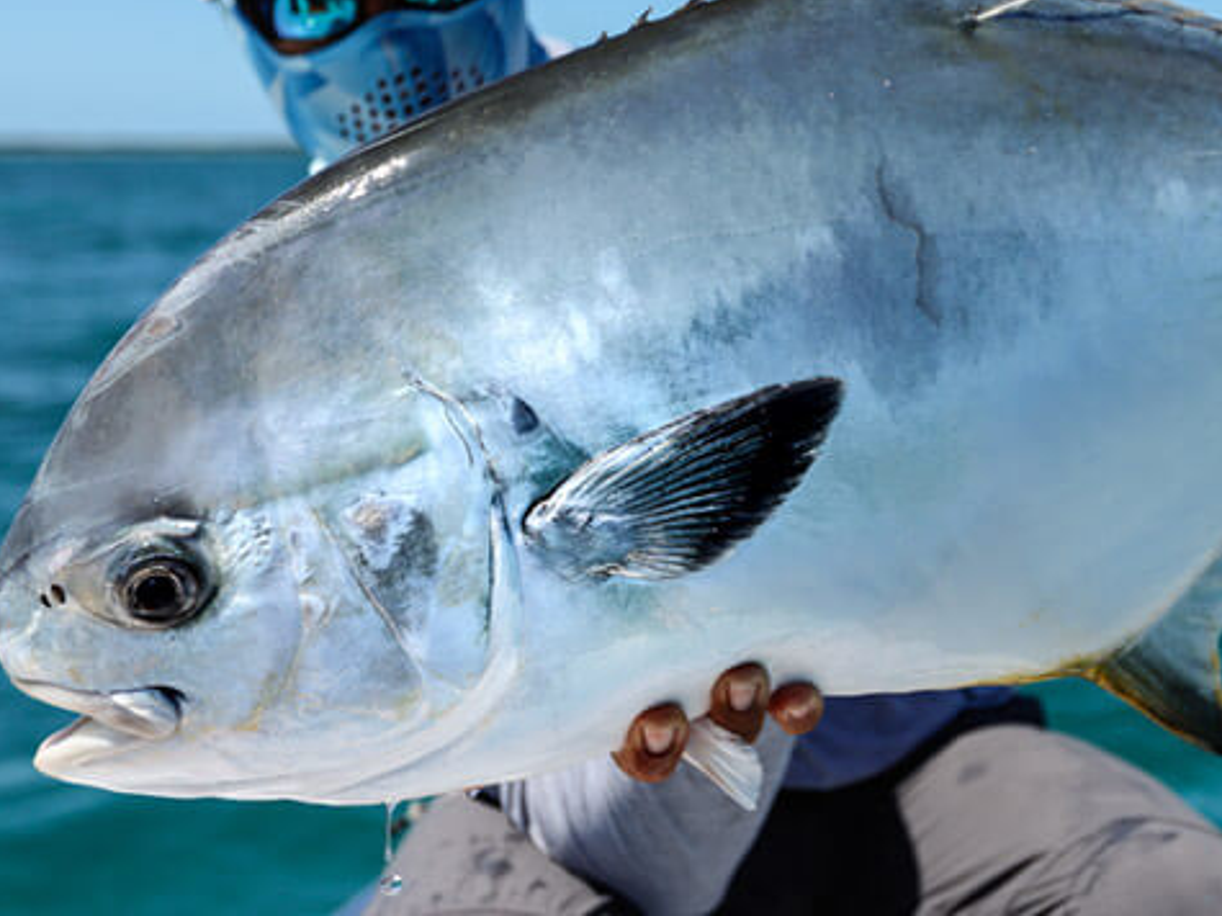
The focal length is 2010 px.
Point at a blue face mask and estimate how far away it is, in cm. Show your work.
Pixel: (397, 65)
Endpoints: (279, 109), (523, 16)
Apparent size = sqrt((523 - 279)^2 + (109 - 16)^2) = 261 px
True size ≈ 15.4 cm
Depth = focal length * true size / apparent size = 2010 * 15.4 / 261 = 118.6 cm
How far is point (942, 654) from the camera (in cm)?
78.1
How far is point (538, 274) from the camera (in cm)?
75.7
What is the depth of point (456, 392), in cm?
74.7
